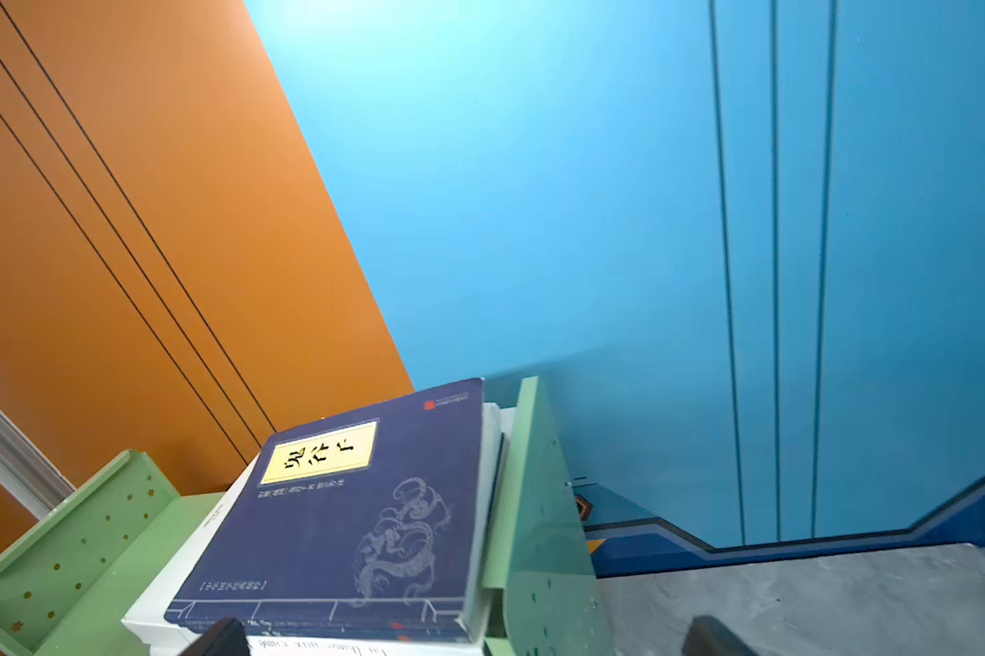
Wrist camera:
If the left and right halves of the photo were swapped, would the blue book end up in the left half?
Answer:
no
Hit the blue book sideways toward the farthest side edge of the frame. Which way is that, right or left?
Answer:
right
